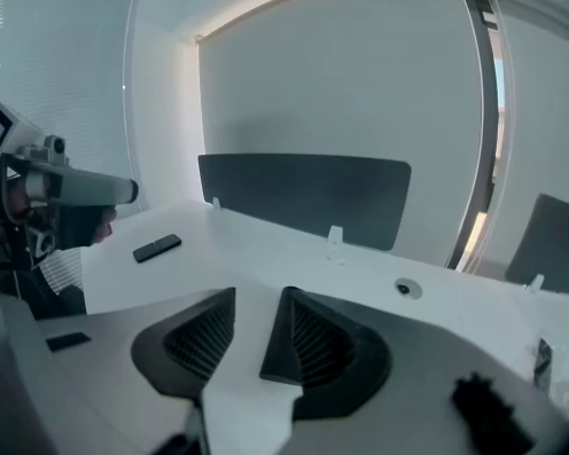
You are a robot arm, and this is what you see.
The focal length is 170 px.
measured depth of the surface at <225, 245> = 50.1 cm
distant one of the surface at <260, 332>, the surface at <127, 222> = the surface at <127, 222>
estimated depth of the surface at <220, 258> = 44.7 cm
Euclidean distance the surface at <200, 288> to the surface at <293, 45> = 86.8 cm
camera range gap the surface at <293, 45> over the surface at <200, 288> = 10.4 cm
